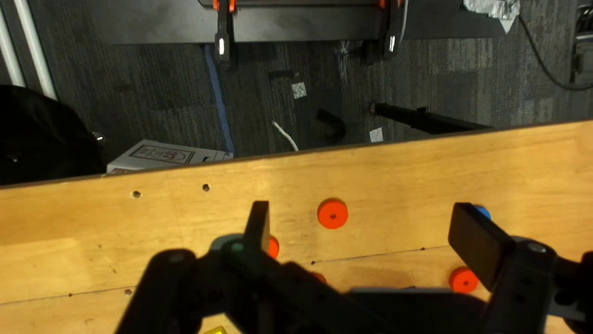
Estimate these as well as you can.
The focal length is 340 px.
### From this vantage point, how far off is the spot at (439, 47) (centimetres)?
Roughly 123 centimetres

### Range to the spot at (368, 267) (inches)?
Roughly 17 inches

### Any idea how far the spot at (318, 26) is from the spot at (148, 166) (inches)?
Roughly 28 inches

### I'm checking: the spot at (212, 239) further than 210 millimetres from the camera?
Yes

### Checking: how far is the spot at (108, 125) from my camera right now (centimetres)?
Roughly 120 centimetres

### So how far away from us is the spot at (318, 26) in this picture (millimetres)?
Roughly 486 millimetres

